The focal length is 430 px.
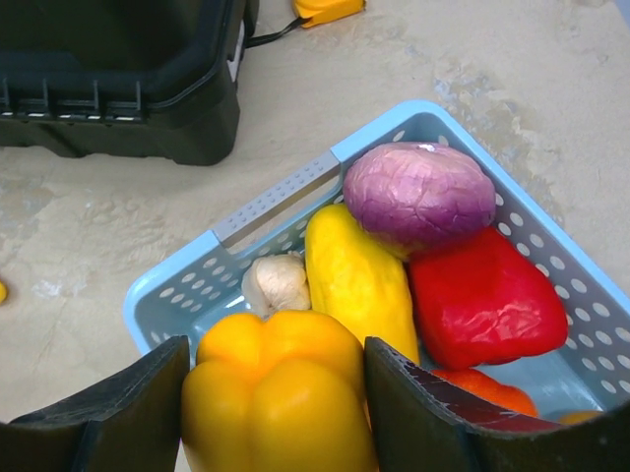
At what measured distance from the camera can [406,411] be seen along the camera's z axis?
94 mm

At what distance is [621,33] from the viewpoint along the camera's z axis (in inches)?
13.96

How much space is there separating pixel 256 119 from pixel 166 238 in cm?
12.0

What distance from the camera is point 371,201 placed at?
210mm

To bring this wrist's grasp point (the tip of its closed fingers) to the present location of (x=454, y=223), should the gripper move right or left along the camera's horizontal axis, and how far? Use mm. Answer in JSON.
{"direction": "right", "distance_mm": 78}

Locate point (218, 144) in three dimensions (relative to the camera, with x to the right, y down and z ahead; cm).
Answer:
(-7.1, -6.7, 30.8)

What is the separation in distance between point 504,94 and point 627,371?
0.698ft

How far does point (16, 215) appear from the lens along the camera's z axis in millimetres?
331

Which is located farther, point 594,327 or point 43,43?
point 594,327

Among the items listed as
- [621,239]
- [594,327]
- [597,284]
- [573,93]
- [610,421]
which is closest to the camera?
[610,421]

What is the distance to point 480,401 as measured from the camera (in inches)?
3.46

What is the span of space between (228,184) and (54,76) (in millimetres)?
141

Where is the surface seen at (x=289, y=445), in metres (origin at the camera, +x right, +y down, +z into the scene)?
(-0.006, 0.053, 0.107)

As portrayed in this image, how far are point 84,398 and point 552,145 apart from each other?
34.6cm

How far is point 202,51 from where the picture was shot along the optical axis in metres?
0.22

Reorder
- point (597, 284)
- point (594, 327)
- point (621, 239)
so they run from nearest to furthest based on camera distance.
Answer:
point (597, 284) < point (594, 327) < point (621, 239)

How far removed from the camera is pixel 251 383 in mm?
123

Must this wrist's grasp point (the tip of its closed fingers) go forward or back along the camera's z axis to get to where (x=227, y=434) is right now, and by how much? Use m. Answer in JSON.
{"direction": "back", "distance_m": 0.031}

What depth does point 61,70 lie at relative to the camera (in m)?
0.22

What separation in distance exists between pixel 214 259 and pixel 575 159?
0.27 metres

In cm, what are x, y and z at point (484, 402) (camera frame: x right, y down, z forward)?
(3.4, 3.3, 8.7)

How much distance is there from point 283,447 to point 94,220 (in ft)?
0.93

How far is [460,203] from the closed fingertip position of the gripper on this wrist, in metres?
0.11

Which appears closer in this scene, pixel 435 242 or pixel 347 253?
pixel 435 242

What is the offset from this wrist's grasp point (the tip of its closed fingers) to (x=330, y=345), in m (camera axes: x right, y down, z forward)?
(0.018, -0.003, -0.011)

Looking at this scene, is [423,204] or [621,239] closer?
[423,204]

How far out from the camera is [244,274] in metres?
0.27
